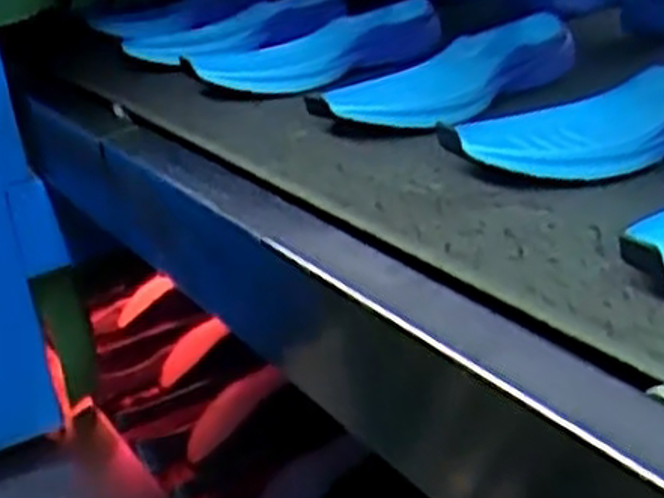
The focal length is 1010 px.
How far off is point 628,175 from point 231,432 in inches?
26.26

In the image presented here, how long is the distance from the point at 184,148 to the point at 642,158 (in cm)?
34.8

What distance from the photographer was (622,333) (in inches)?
18.83

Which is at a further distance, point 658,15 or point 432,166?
point 658,15

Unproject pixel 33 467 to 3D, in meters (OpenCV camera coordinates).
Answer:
(-0.327, 0.240, 1.106)

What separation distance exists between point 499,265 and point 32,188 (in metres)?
0.632

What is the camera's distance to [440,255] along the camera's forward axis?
0.591 m

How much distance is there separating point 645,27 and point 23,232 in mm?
665

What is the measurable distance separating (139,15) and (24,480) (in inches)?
21.39

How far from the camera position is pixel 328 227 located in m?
0.618

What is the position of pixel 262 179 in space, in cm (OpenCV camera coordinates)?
(-4.9, -4.8, 71.4)

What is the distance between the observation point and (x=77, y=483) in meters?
1.060

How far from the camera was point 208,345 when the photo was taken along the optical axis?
4.592 ft

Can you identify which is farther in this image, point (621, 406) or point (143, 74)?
point (143, 74)

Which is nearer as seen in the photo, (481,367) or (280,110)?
(481,367)

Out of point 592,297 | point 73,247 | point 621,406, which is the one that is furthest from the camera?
point 73,247

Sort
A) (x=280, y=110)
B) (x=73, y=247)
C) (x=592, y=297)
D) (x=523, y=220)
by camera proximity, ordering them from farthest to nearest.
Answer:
(x=73, y=247) → (x=280, y=110) → (x=523, y=220) → (x=592, y=297)

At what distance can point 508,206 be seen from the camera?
637mm

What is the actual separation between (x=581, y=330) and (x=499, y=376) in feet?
0.238

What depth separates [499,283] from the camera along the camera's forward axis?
0.540 meters

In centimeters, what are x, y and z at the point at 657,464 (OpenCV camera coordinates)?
(12.0, 7.9, 37.1)

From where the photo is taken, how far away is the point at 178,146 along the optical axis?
31.50 inches

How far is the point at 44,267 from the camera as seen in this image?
1.103 metres
